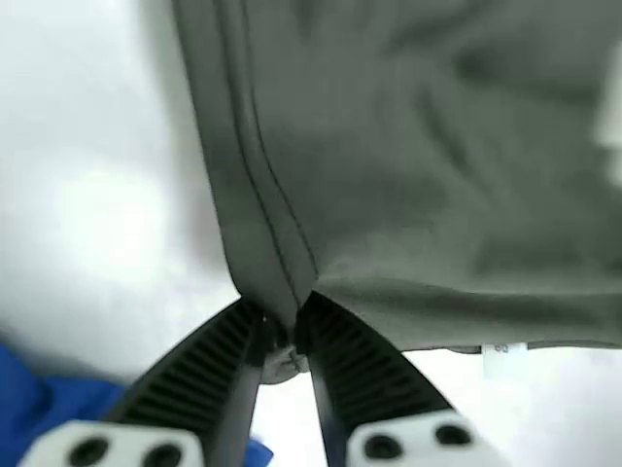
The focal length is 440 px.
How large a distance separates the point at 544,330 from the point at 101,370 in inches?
7.44

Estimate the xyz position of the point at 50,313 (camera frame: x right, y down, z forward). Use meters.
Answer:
(-0.102, 0.035, 0.180)

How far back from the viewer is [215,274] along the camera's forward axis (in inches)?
6.79

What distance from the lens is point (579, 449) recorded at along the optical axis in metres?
0.220

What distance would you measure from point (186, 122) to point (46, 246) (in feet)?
0.245

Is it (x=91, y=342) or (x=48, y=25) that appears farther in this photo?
(x=91, y=342)

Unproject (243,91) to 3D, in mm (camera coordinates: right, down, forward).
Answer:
(-18, -43, 142)

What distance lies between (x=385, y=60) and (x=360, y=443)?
0.118 meters

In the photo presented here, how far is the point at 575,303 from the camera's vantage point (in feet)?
0.601

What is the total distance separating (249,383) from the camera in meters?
0.104

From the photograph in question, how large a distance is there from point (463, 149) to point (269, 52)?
7.7 centimetres

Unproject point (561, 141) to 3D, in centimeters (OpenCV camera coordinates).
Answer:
(9.6, -3.1, 16.2)

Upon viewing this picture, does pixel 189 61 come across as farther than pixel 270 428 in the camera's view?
No

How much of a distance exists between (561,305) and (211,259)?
0.473 ft

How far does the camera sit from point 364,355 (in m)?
0.098

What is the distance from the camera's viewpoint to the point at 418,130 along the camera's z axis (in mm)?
157

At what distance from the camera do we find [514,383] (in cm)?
20.4

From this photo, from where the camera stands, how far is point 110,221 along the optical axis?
161mm

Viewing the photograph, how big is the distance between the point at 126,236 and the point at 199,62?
6.9 cm

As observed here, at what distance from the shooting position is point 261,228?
14.3cm
